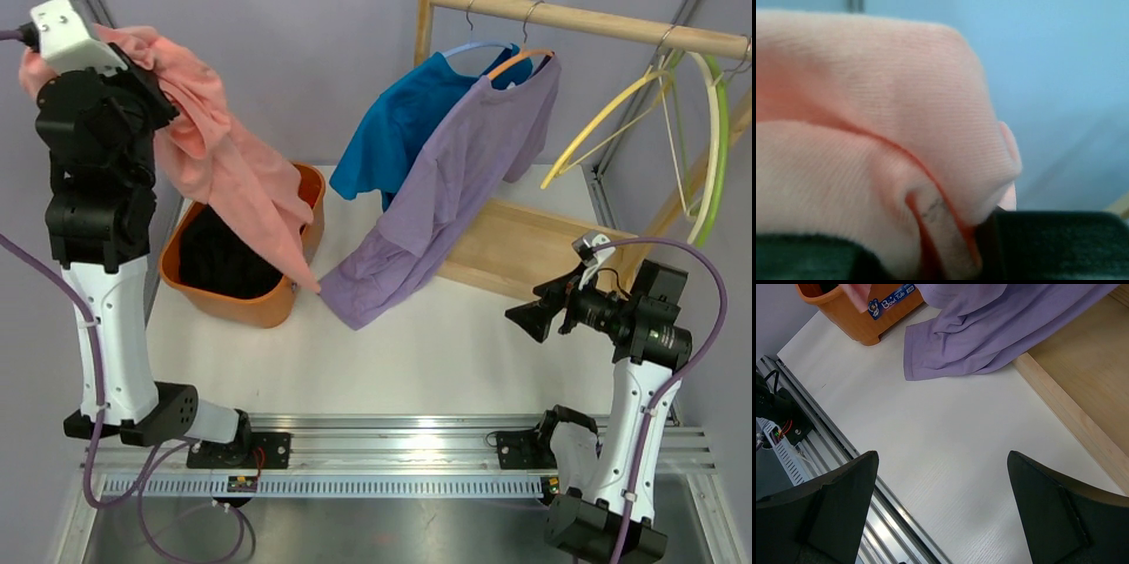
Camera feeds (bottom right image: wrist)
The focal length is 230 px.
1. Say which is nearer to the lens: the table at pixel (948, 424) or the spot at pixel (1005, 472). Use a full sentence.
Between the table at pixel (948, 424) and the spot at pixel (1005, 472), the one that comes first in depth is the spot at pixel (1005, 472).
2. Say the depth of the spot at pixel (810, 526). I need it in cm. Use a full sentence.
The distance from the camera to the spot at pixel (810, 526) is 7.5 centimeters.
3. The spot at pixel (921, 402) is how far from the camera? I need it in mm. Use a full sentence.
Looking through the camera, the spot at pixel (921, 402) is about 482 millimeters away.
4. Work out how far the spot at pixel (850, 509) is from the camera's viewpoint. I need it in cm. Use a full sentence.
The depth of the spot at pixel (850, 509) is 10.6 centimeters.
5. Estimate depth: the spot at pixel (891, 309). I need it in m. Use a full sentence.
From the lens, the spot at pixel (891, 309) is about 0.530 meters away.
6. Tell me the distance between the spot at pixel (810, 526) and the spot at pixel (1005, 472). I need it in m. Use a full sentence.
The distance of the spot at pixel (810, 526) from the spot at pixel (1005, 472) is about 0.340 meters.
